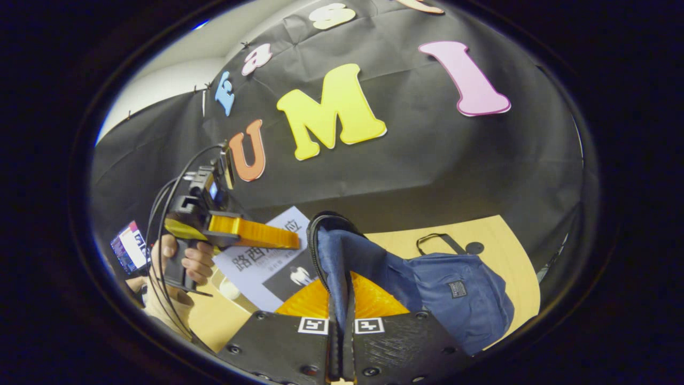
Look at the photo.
Going straight from the surface at 427,252 to the surface at 319,132 covers 54 cm.
Going straight from the surface at 224,284 to the surface at 256,210 covers 55 cm.
Going straight from the surface at 483,233 to the surface at 255,148 covers 94 cm.
The surface at 319,132 sits 54 cm from the camera.
